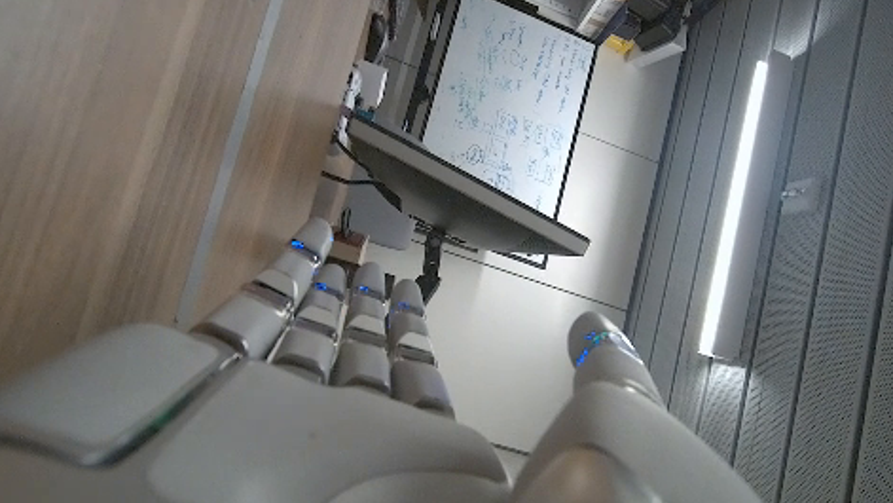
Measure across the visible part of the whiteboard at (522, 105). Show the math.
True size ≈ 73.0 cm
Endpoints: (439, 83), (578, 121)
Size in the image = √((578 - 439)² + (121 - 83)²) = 144 px
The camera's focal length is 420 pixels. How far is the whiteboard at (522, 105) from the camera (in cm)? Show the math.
Distance from the camera = focal length × true size / size in the image = 420 × 73.0 / 144 = 212.9 cm
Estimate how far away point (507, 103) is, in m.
2.089
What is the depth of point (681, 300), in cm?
205.5
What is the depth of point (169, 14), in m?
0.175
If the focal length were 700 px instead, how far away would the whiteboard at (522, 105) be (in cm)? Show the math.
Distance from the camera = focal length × true size / size in the image = 700 × 73.0 / 144 = 354.9 cm
